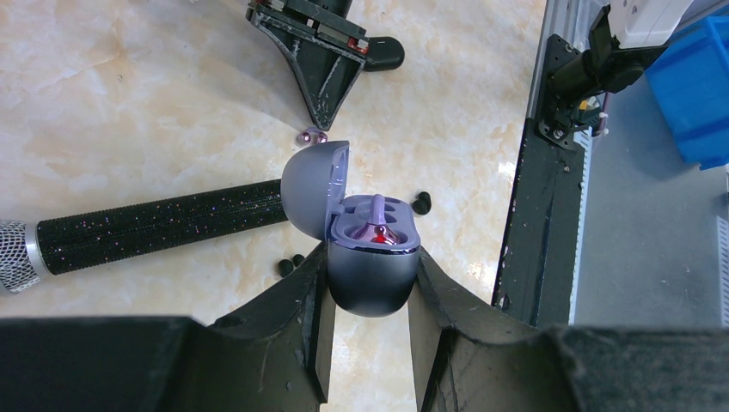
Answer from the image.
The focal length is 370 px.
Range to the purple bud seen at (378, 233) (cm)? 10.4 centimetres.
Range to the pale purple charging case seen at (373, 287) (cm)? 10.3 centimetres.
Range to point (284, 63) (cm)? 39.2 centimetres.
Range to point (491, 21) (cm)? 55.4 centimetres.
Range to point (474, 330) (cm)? 6.8 centimetres.
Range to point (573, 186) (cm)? 53.9 centimetres.
